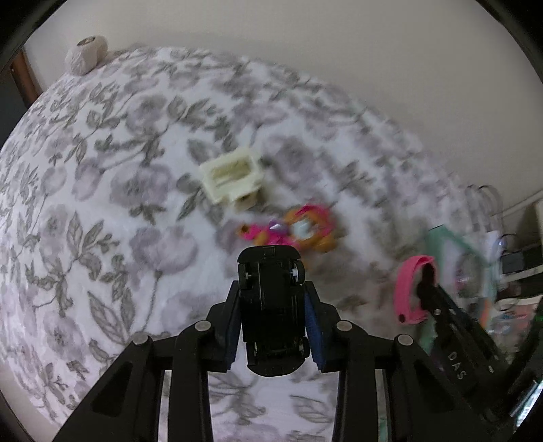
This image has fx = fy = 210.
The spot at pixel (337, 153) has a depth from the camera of 0.233 metres.
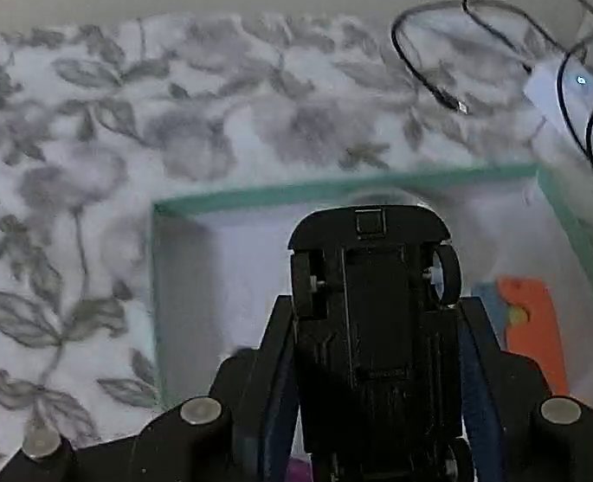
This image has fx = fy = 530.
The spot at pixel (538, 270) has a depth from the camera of 0.289 metres.
